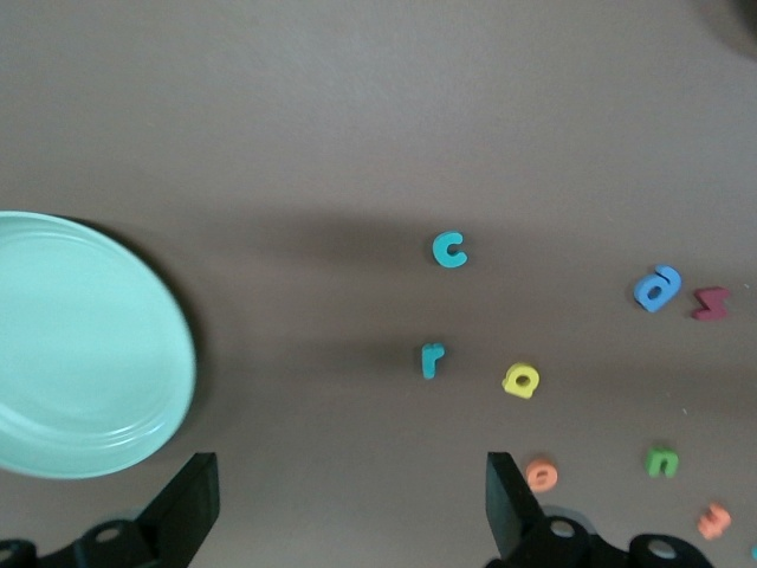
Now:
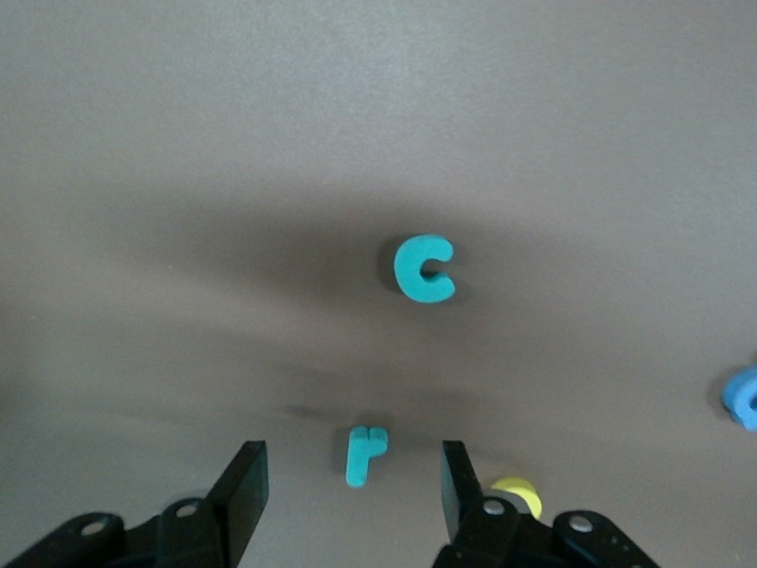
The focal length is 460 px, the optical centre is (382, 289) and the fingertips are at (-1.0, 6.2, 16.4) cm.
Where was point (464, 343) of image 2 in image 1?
[477, 288]
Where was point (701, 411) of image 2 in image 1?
[623, 307]
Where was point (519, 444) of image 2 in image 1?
[520, 344]
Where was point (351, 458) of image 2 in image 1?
[424, 362]
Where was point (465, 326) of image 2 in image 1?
[475, 278]
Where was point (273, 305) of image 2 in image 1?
[366, 278]
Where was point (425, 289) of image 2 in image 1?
[450, 260]
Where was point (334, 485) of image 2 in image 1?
[417, 379]
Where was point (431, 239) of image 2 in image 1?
[451, 233]
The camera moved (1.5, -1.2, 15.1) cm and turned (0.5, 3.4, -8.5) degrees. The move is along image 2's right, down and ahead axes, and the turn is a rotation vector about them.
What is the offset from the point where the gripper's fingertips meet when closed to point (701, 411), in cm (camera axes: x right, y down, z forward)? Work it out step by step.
Same point in image 1: (623, 307)
Lens distortion: small
With the camera's turn undone = (623, 307) rotated by (-0.5, -3.4, 8.5) degrees = (584, 343)
Shift in x = 584 − 701 = -117 px
Pixels from centre = 584 − 382 = 202 px
Depth = (focal length × move right − pixels from centre × move ahead) / shift = (460 × 1.5 − 202 × 15.1) / (-117) = (690 − 3050.2) / (-117) = -2360.2 / (-117) = 20.2 cm
Right of the camera ≈ 14.2 cm
Down from the camera ≈ 5.4 cm
From the fingertips = (right, down, depth) − fingertips = (14.2, 5.4, 20.2) − (-1.0, 6.2, 16.4) = (15.2, -0.8, 3.8) cm
Between the fingers? no
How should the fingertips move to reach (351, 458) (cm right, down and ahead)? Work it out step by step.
Same point in image 1: (424, 362)
Lens distortion: small
With the camera's turn undone = (424, 362) rotated by (-0.5, -3.4, 8.5) degrees = (385, 369)
Shift in y = 369 − 458 = -89 px
Pixels from centre = 369 − 289 = 80 px
Depth = (focal length × move down − pixels from centre × move ahead) / shift = (460 × (-1.2) − 80 × 15.1) / (-89) = (-552 − 1208) / (-89) = -1760 / (-89) = 19.8 cm
Right of the camera = (x − centre x) × depth / focal length = (351 − 382) × 19.8 / 460 = -1.3 cm
Down from the camera = (y − centre y) × depth / focal length = (458 − 289) × 19.8 / 460 = 7.3 cm
From the fingertips = (right, down, depth) − fingertips = (-1.3, 7.3, 19.8) − (-1.0, 6.2, 16.4) = (-0.3, 1.1, 3.4) cm
Between the fingers? no
